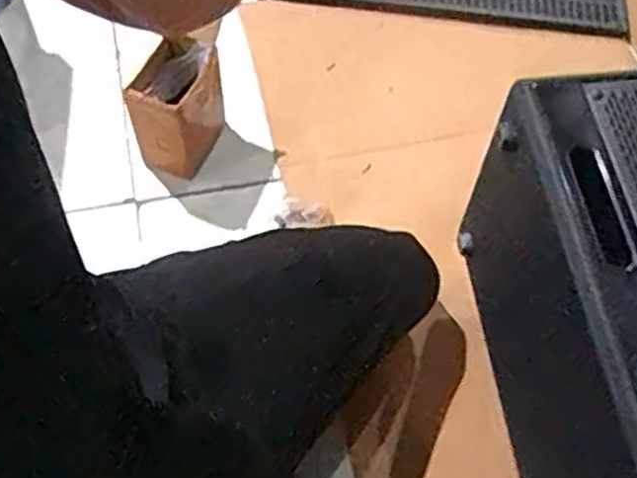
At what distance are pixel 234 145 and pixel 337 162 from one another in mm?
128

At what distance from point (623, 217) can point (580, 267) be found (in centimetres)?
5.7

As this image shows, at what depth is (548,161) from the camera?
21.77 inches

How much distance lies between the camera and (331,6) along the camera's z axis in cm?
100.4

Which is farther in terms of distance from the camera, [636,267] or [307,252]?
[307,252]

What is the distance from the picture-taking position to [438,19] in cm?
100.0

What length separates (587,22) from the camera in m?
1.000

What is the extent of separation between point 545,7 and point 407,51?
210 mm

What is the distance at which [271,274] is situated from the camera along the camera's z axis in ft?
2.209

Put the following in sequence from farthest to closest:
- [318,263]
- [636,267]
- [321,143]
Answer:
[321,143] > [318,263] > [636,267]

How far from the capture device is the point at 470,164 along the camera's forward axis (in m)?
0.943

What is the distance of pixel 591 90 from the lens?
58.2 centimetres

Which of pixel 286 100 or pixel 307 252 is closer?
pixel 307 252

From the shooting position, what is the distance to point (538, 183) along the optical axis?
1.809 feet

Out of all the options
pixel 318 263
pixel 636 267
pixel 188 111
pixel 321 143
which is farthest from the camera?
pixel 321 143

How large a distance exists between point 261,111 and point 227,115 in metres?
0.043

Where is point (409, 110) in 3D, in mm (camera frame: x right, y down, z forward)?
(119, -169, 961)

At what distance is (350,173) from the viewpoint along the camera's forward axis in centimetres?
90.2

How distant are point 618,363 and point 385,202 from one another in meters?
0.450

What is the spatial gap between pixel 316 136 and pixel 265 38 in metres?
0.174

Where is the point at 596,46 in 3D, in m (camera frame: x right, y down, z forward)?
(0.373, -0.259, 0.980)

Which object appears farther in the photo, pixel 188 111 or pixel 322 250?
pixel 188 111

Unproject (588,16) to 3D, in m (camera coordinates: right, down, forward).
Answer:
(0.371, -0.307, 1.004)
